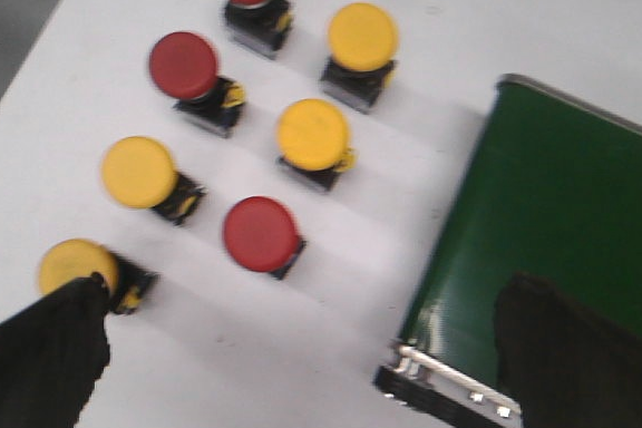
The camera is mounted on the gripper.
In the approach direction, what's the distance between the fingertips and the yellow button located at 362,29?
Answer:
20.4 cm or so.
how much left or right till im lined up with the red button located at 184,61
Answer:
About 6.1 cm left, I think.
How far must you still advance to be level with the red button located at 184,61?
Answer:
The red button located at 184,61 is 19.6 cm ahead.
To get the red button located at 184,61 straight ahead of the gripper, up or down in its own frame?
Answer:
In the tool frame, pointing straight at the red button located at 184,61 requires the gripper to move up.
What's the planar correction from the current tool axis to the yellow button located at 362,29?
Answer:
It's 3.2 cm right and 4.9 cm up in the gripper's frame.
